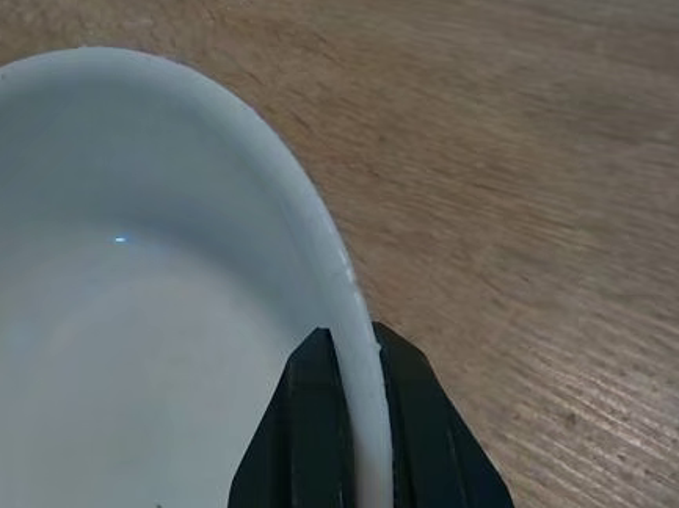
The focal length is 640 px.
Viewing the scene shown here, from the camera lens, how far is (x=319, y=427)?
72 mm

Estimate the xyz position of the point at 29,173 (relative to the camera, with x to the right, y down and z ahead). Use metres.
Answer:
(-0.064, -0.017, 0.126)

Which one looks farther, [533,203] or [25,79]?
[533,203]

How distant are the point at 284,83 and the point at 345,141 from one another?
0.130ft

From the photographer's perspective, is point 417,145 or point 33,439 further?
point 417,145

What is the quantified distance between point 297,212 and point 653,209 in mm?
141

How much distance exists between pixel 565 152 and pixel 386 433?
15.4cm

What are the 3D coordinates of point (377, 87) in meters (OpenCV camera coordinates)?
(0.013, -0.059, 0.231)

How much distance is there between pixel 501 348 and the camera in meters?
0.179

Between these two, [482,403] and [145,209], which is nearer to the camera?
[145,209]

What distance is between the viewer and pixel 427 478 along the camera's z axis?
0.226ft

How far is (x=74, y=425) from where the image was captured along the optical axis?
0.132 metres

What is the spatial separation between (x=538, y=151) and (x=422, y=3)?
0.080 meters

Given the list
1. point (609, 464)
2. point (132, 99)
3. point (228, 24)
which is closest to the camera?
point (132, 99)

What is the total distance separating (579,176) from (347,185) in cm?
7.0

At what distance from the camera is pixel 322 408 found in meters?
0.075

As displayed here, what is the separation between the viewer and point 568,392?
17.1cm

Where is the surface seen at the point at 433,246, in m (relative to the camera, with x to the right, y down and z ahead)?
(0.028, -0.002, 0.196)

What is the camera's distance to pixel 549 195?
19.8cm

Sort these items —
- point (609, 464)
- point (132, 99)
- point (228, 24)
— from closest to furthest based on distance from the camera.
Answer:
point (132, 99), point (609, 464), point (228, 24)

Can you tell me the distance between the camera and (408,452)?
7.1 cm

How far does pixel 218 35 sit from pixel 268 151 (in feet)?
0.624

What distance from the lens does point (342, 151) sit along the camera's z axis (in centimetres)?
21.9
